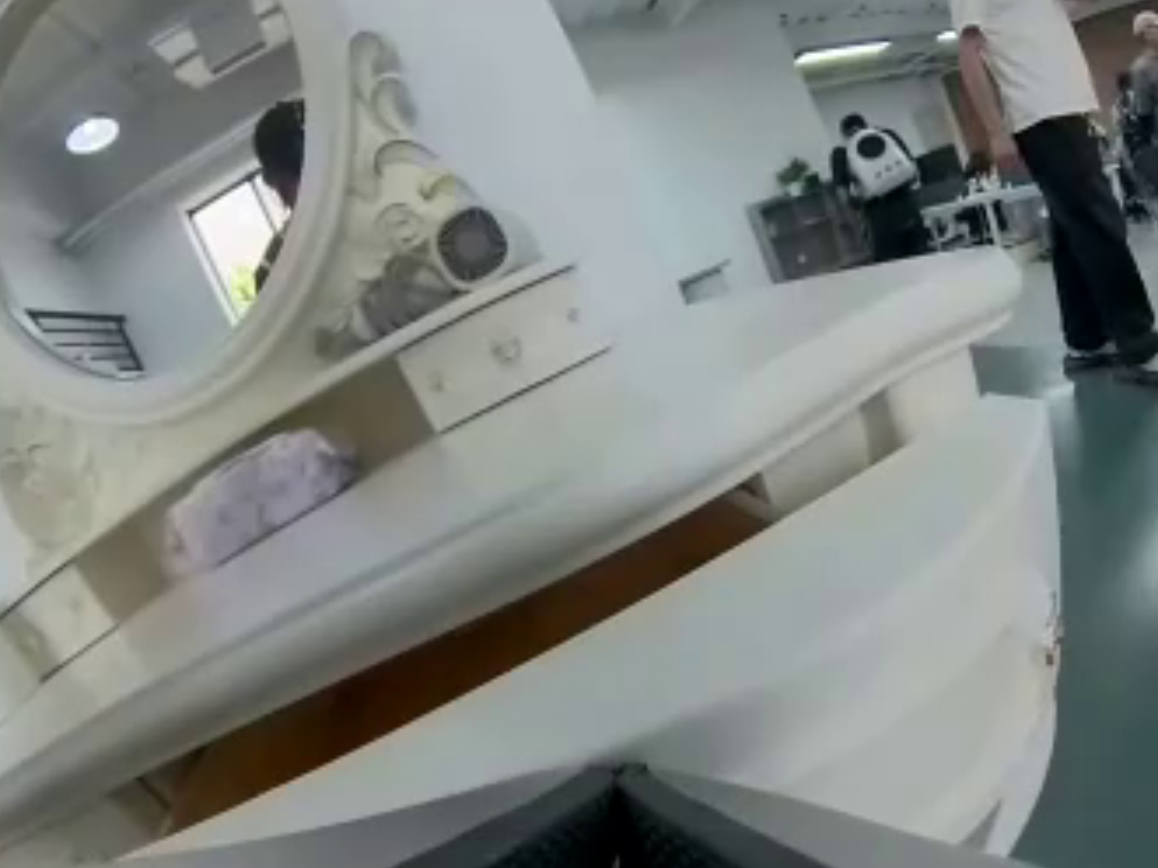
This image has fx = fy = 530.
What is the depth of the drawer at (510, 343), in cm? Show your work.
Real size ≈ 15.8 cm
Edge pixels: (413, 394), (581, 307)
Apparent size = sqrt((581 - 413)^2 + (394 - 307)^2) = 189 px
Distance from the camera = focal length * real size / apparent size = 530 * 15.8 / 189 = 44.3 cm
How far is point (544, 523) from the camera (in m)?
0.159
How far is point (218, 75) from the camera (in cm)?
237.0
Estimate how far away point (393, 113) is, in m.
0.431
